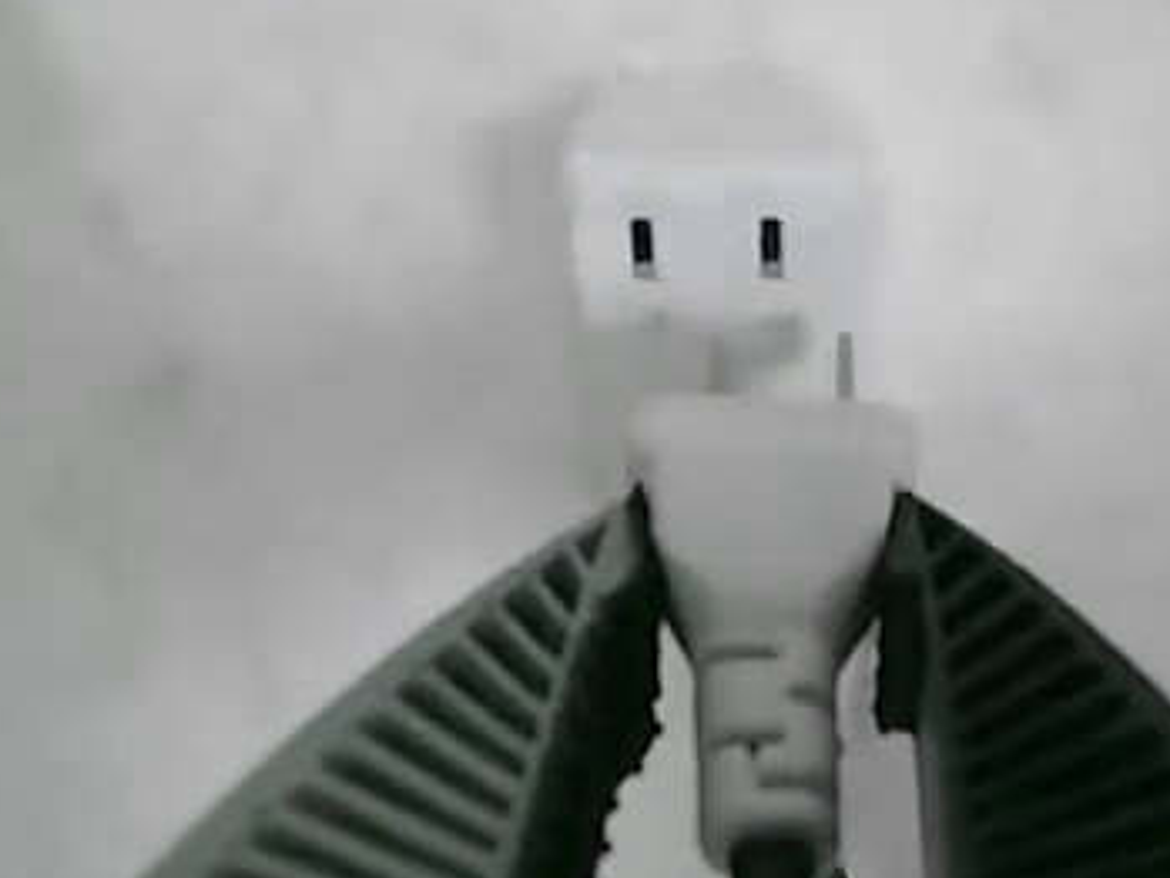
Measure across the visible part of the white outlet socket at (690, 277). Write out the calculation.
Actual size: about 3.3 cm
Endpoints: (577, 287), (868, 263)
Apparent size = sqrt((868 - 577)^2 + (287 - 263)^2) = 292 px
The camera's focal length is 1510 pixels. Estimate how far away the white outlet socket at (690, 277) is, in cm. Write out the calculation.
Distance = focal length * actual size / apparent size = 1510 * 3.3 / 292 = 17.1 cm
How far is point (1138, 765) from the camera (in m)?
0.10
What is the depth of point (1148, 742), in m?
0.10
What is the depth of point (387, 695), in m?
0.10
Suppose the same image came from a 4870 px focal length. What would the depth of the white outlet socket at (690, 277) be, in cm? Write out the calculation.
Distance = focal length * actual size / apparent size = 4870 * 3.3 / 292 = 55.0 cm
